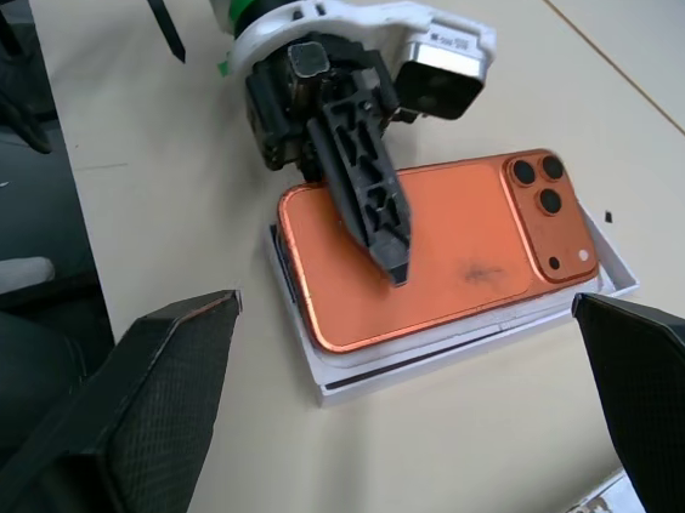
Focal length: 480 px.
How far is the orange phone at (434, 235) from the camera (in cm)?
22.2
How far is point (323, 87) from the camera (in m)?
0.181
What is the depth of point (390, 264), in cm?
18.4
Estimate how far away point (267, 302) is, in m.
0.228
